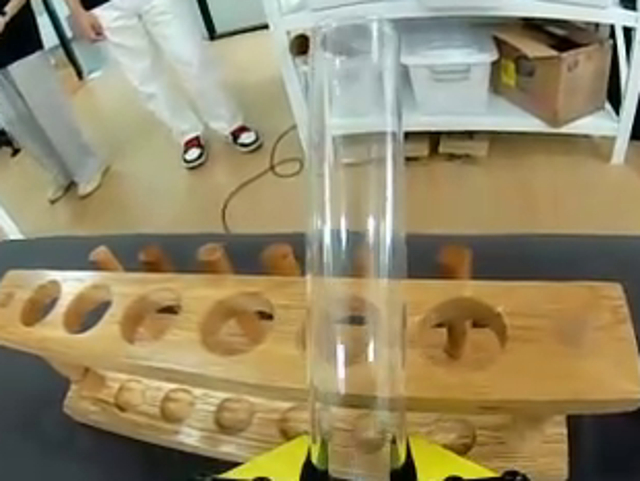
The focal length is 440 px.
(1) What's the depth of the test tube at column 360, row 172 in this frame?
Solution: The camera sees the test tube at column 360, row 172 at a depth of 109 mm.
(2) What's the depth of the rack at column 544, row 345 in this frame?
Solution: The camera sees the rack at column 544, row 345 at a depth of 89 mm.
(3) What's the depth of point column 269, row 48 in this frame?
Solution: The camera sees point column 269, row 48 at a depth of 2731 mm.
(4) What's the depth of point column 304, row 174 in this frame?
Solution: The camera sees point column 304, row 174 at a depth of 1630 mm.
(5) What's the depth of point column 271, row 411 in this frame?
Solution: The camera sees point column 271, row 411 at a depth of 167 mm.
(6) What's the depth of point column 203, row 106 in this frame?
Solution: The camera sees point column 203, row 106 at a depth of 1707 mm.
